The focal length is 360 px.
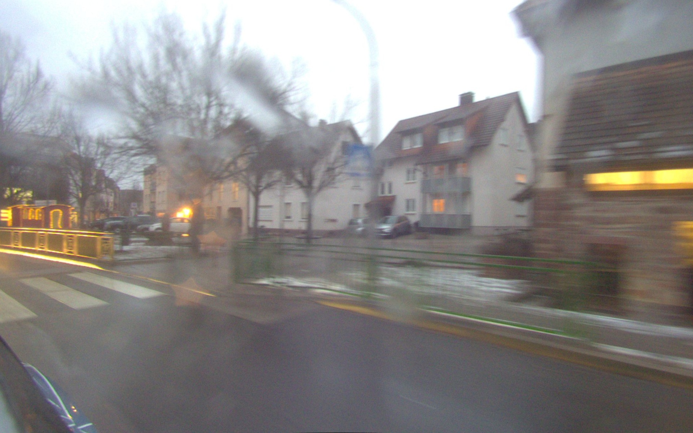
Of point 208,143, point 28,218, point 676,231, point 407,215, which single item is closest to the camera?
point 676,231

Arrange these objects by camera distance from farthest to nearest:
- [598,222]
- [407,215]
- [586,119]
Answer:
[407,215]
[586,119]
[598,222]

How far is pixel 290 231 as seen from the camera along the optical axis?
1250 inches

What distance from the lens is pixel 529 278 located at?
8248 mm

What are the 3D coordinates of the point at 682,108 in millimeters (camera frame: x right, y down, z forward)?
(6605, -2002, 6968)

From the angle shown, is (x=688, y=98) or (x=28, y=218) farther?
(x=28, y=218)

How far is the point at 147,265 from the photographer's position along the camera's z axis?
10.9m

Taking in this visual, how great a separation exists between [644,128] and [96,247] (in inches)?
631

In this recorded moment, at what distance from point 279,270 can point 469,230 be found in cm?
2109

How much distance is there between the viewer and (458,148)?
2759cm

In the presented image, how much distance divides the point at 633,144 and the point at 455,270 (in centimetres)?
463

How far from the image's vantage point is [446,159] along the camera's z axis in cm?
2724

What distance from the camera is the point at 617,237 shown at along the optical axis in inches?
268

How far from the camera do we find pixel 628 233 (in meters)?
6.70

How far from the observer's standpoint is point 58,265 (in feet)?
38.0

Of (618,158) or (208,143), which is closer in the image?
(618,158)

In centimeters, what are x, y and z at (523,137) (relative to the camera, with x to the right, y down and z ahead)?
(1569, -651, 3091)

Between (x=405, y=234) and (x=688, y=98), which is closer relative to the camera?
(x=688, y=98)

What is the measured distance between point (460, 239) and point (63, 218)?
90.6 feet

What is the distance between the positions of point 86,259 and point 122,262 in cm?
177

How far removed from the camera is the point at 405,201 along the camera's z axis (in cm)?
3233

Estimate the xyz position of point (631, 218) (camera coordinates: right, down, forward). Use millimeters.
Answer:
(5398, 59, 6683)

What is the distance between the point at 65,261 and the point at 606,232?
15.5 meters
